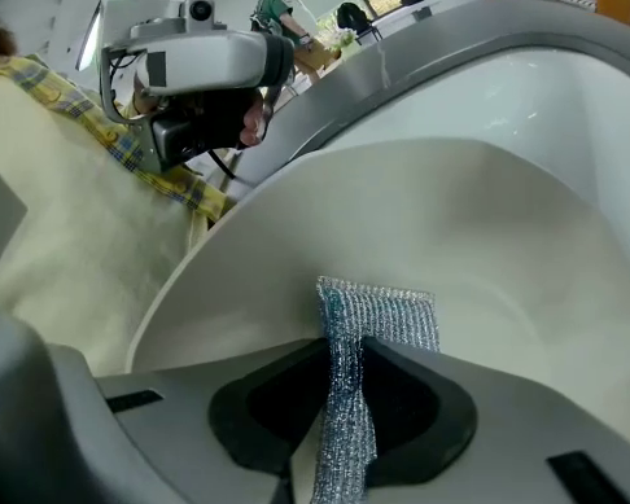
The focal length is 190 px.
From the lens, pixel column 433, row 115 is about 117 mm away.
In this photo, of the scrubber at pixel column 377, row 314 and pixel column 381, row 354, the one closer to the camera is pixel column 381, row 354.
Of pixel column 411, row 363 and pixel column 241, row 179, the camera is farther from pixel column 241, row 179.
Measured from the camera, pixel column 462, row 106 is 105 mm away.
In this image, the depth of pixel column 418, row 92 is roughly 111 mm.
